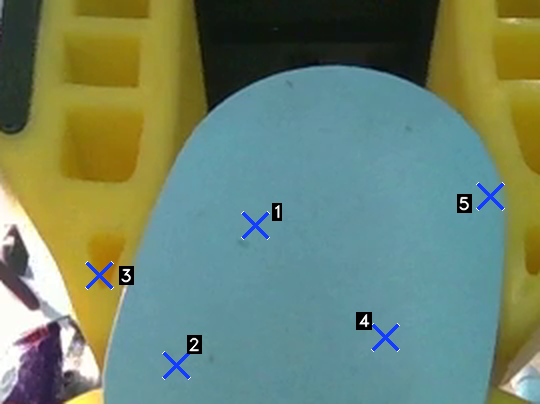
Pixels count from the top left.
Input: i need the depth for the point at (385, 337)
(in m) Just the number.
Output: 0.080
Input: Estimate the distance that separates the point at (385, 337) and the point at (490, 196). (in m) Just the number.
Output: 0.020
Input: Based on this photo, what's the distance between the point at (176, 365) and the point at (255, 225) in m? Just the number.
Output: 0.017
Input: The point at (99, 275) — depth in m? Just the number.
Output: 0.097
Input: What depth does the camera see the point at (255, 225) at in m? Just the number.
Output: 0.087
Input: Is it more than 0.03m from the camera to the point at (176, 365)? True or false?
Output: true
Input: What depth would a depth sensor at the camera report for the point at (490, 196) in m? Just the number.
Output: 0.087
